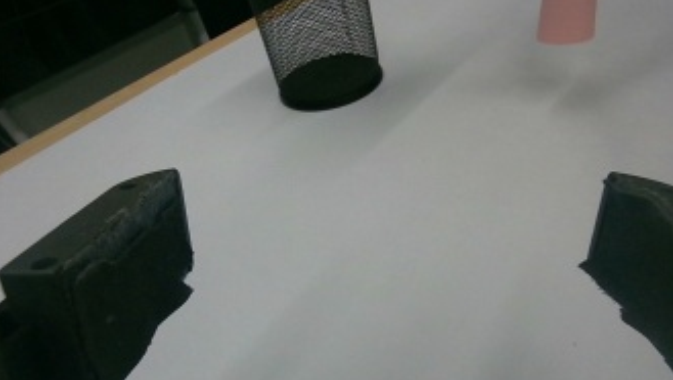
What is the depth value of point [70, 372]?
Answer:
~6.5 centimeters
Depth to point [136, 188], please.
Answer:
~8.6 centimeters
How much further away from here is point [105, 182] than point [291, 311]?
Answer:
~12.7 centimeters
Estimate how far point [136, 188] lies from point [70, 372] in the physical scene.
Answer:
~3.4 centimeters
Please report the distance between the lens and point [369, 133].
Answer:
~29.3 centimeters
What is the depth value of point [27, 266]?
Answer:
~6.3 centimeters
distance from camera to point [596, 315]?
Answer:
~15.8 centimeters
